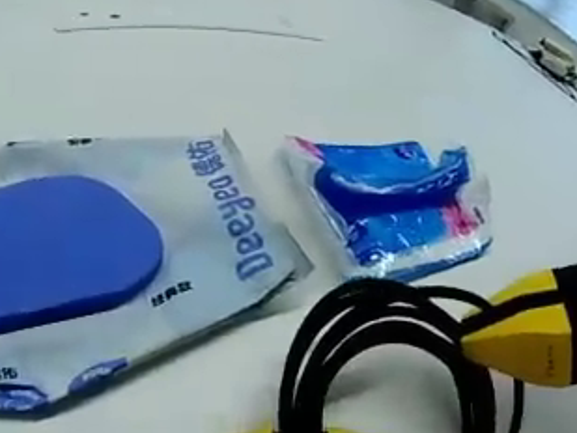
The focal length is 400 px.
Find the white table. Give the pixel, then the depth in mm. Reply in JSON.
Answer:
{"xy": [159, 56], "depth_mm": 296}

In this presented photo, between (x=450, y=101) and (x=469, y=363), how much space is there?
360mm

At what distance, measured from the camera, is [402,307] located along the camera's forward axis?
15.1 centimetres

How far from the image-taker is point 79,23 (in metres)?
0.31

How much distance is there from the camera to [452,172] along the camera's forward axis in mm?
243

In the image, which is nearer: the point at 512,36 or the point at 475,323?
the point at 475,323

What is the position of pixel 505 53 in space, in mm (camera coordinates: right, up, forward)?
(601, 480, 930)

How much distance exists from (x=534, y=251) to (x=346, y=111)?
193mm

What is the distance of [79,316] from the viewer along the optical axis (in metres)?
0.14

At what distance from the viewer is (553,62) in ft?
3.69

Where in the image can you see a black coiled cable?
(409,374)

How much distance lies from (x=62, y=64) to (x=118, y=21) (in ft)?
0.33

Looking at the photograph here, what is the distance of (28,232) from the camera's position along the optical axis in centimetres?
14.4

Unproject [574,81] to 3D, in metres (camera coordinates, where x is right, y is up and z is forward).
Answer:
(1.087, 0.560, 1.170)

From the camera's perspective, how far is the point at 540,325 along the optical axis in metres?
0.12

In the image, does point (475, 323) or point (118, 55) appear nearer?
point (475, 323)

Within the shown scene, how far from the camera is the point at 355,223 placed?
0.691ft

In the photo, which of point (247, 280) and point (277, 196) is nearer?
point (247, 280)

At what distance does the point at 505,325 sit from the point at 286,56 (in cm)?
31.4
